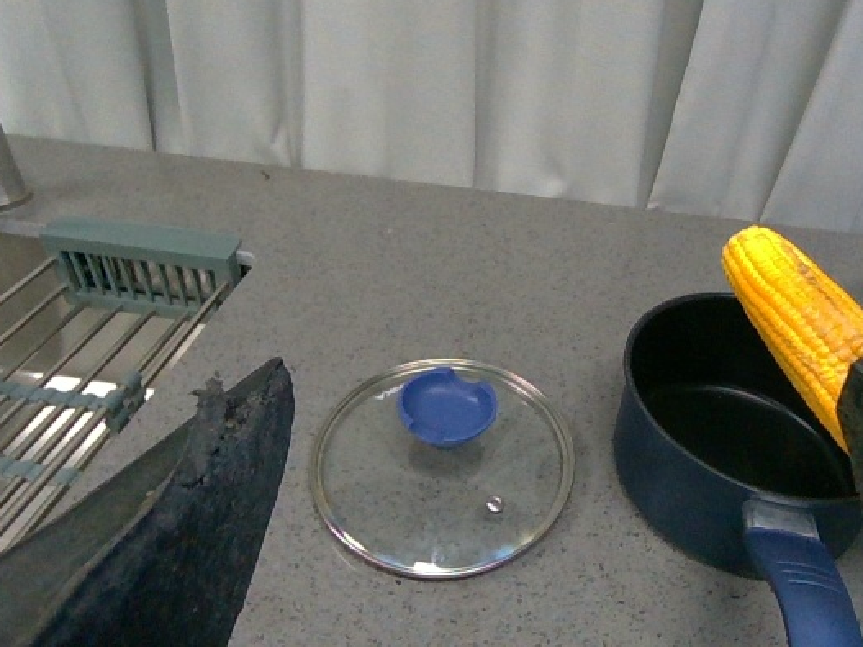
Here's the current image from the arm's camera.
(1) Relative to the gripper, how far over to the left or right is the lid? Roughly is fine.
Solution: Left 0.04m
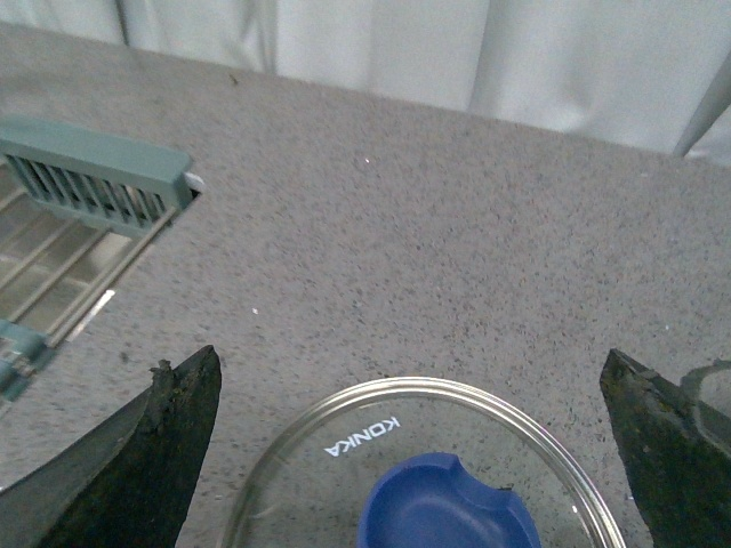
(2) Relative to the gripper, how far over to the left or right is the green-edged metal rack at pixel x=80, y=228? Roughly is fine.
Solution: Left 0.26m
